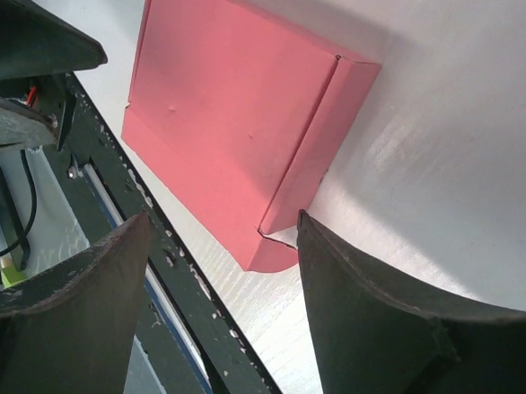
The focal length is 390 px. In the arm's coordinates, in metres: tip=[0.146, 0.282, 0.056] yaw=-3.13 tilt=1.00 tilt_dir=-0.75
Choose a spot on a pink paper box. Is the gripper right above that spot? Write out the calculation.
Pink paper box: pixel (248, 89)
Spot straight below the gripper: (267, 207)
Offset right in the picture ≈ -0.014 m
Offset up in the picture ≈ 0.048 m
Picture right, in the arm's axes = (cos(yaw), sin(yaw)) = (cos(-3.13), sin(-3.13)) = (-1.000, -0.012)
Picture up, in the arm's axes = (-sin(yaw), cos(yaw)) = (0.012, -1.000)
Move = offset right × picture right + offset up × picture up = -0.014 × (-1.000, -0.012) + 0.048 × (0.012, -1.000) = (0.015, -0.048) m
Target = tip + move = (0.146, 0.282) + (0.015, -0.048) = (0.161, 0.234) m
Distance to move = √(0.015² + (-0.048)²) = 0.050 m
Lined up (within 0.02 m)? 0.050 ≥ 0.02, so no
